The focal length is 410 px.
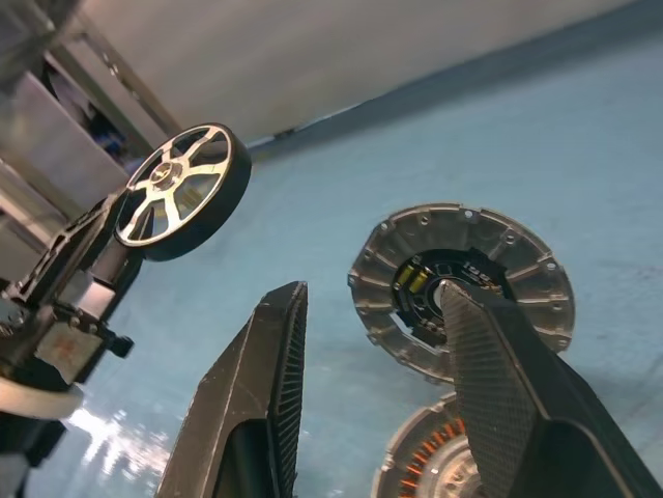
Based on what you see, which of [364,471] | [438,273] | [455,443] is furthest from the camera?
[364,471]

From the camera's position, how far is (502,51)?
50.6cm

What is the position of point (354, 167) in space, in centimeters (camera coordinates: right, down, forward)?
(3.5, -10.1, 50.4)

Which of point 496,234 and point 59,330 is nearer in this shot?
point 496,234

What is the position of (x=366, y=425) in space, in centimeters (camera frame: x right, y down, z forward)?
(2.4, 10.6, 24.6)

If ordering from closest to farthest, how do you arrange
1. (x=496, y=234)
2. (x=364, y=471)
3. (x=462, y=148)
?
1. (x=496, y=234)
2. (x=364, y=471)
3. (x=462, y=148)

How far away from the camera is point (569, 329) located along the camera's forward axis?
5.62 inches

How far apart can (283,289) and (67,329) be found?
13.1cm

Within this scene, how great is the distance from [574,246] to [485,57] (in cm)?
36.9

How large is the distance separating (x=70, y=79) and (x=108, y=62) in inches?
5.02

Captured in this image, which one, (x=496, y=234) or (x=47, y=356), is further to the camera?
(x=47, y=356)

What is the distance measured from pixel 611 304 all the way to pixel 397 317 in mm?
124

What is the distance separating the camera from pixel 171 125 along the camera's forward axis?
879 millimetres

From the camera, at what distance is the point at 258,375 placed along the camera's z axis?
0.067m

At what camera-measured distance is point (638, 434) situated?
0.560 ft

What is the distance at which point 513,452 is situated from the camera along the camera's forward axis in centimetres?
6.8

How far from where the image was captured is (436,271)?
15.8cm

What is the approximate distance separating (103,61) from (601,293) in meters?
0.938

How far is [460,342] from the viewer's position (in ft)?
0.303

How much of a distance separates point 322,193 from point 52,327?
1.198 feet

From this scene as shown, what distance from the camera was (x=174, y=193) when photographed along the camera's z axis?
0.173 metres

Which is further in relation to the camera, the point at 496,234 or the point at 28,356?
the point at 28,356

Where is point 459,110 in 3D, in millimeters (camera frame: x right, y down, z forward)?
(149, -155, 455)
